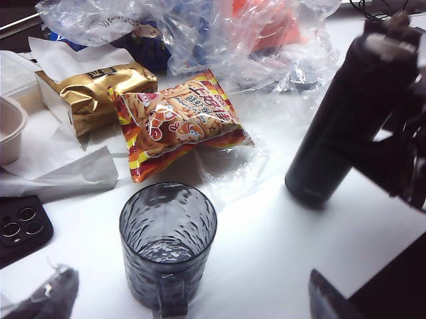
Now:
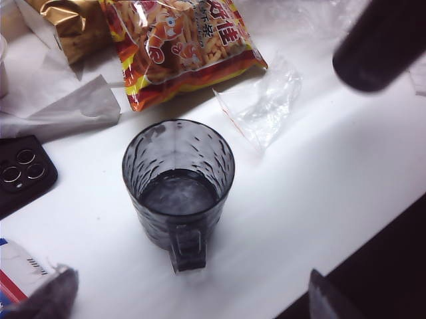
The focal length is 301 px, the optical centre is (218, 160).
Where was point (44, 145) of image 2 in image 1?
[44, 205]
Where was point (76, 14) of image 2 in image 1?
[90, 98]
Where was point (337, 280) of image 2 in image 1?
out of view
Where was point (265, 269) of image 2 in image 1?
out of view
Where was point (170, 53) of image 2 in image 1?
[168, 131]
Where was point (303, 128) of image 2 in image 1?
[281, 198]
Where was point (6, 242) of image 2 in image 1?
out of view
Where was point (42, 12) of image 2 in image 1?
[61, 94]
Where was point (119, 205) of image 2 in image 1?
[108, 263]
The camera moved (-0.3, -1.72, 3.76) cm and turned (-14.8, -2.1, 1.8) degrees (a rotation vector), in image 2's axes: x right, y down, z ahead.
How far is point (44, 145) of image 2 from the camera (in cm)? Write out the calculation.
Same point in image 1: (44, 205)
Lens distortion: small
Without the rotation = (44, 205) rotated by (14.8, 2.1, -1.8) degrees = (60, 132)
Disparity in x = 60 − 44 = 16 px
Pixels from centre = 60 − 218 = -158 px
Depth = (focal length × move right − pixels from centre × move ahead) / disparity = (301 × (-0.3) − (-158) × 3.76) / 16 = (-90.3 − (-594.08)) / 16 = 503.78 / 16 = 31.5 cm
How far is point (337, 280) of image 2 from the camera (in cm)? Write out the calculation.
Same point in image 1: out of view, so can't triangulate
Depth by eye ≈ 27.4 cm
